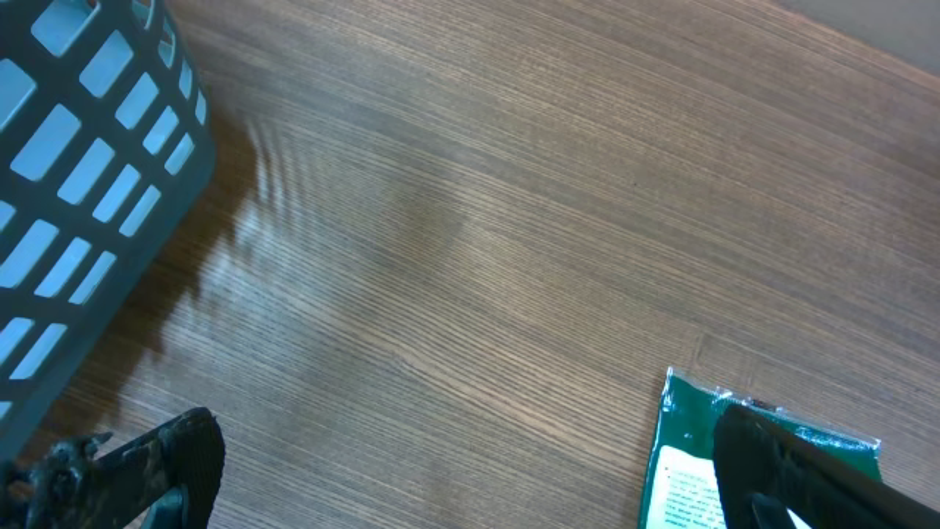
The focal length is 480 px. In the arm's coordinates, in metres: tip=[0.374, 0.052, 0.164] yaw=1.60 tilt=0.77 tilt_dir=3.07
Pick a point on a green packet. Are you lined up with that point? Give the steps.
Green packet: pixel (680, 506)
Spot straight below the gripper: (436, 422)
Error right in the picture: about 0.134 m
Error up in the picture: about -0.043 m
Picture right, in the arm's axes = (cos(yaw), sin(yaw)) = (cos(1.60), sin(1.60)) = (-0.029, 1.000)
Picture up, in the arm's axes = (-sin(yaw), cos(yaw)) = (-1.000, -0.029)
Move = error right * picture right + error up * picture up = 0.134 * (-0.029, 1.000) + (-0.043) * (-1.000, -0.029) = (0.039, 0.135) m
Target = tip + move = (0.374, 0.052) + (0.039, 0.135) = (0.413, 0.187) m
Distance to move = sqrt(0.039^2 + 0.135^2) = 0.141 m
Lined up (within 0.02 m)? 0.141 >= 0.02, so no
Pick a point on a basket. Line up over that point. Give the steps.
Basket: pixel (106, 141)
Spot straight below the gripper: (436, 422)
Error right in the picture: about -0.137 m
Error up in the picture: about 0.105 m
Picture right, in the arm's axes = (cos(yaw), sin(yaw)) = (cos(1.60), sin(1.60)) = (-0.029, 1.000)
Picture up, in the arm's axes = (-sin(yaw), cos(yaw)) = (-1.000, -0.029)
Move = error right * picture right + error up * picture up = -0.137 * (-0.029, 1.000) + 0.105 * (-1.000, -0.029) = (-0.101, -0.140) m
Target = tip + move = (0.374, 0.052) + (-0.101, -0.140) = (0.273, -0.088) m
Distance to move = sqrt((-0.101)^2 + (-0.140)^2) = 0.173 m
Already lined up (within 0.02 m)? 0.173 >= 0.02, so no
